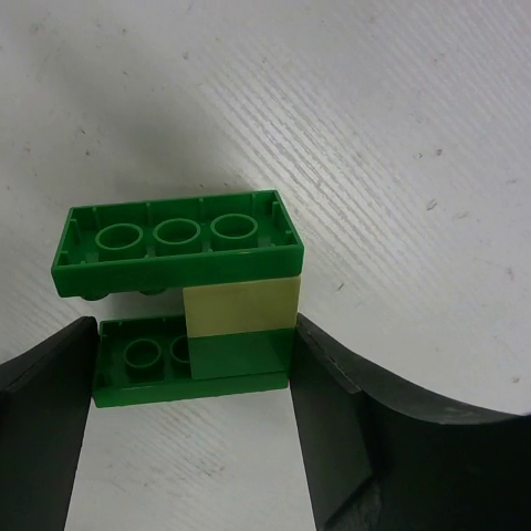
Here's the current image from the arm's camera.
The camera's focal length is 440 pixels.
Which object has the smaller footprint in reality, the pale yellow lego at [258, 304] or the green lego at [153, 246]?
A: the green lego
B: the pale yellow lego
B
To reach the green lego at [153, 246], which way would the pale yellow lego at [258, 304] need to slide across the image, right or left?
A: left
B: right
A
